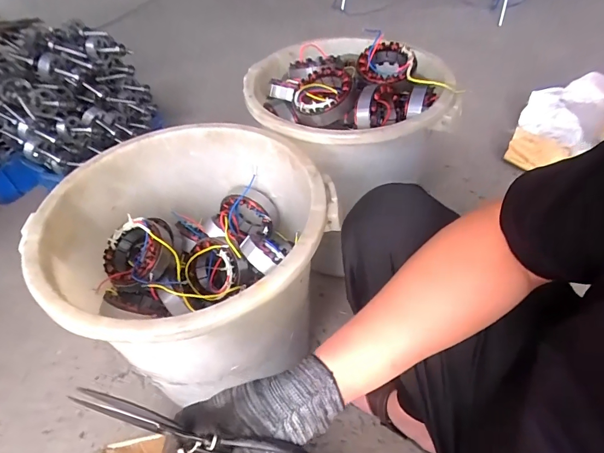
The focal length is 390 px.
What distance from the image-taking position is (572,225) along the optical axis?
1.026 feet

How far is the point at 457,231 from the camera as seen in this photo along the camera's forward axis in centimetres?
39.9

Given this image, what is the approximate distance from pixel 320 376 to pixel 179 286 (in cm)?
35.8

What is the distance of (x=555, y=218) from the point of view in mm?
325

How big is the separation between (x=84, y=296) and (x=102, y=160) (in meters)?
0.22

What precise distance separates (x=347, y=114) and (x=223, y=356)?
1.454ft

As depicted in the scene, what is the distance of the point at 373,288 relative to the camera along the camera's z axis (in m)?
0.48

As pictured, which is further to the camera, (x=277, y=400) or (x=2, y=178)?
(x=2, y=178)

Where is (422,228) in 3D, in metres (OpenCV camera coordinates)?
(0.146, 0.003, 0.470)

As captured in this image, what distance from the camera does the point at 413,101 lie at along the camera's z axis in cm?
71.1

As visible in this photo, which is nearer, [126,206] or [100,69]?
[126,206]

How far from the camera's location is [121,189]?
687mm

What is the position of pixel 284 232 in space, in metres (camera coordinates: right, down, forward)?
(-0.035, 0.013, 0.787)

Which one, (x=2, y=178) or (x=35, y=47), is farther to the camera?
(x=2, y=178)

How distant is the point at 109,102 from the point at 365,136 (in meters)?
0.94

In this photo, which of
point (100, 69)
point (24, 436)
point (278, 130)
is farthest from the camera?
point (100, 69)

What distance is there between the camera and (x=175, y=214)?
755 mm

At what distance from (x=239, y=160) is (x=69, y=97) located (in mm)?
760

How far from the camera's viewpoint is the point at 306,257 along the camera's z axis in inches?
18.87

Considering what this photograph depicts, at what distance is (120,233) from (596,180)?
25.80 inches

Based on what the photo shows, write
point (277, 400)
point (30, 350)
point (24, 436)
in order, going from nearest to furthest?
point (277, 400) → point (24, 436) → point (30, 350)

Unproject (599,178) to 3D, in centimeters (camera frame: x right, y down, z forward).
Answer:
(23.0, -3.7, 30.1)

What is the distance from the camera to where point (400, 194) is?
0.49m
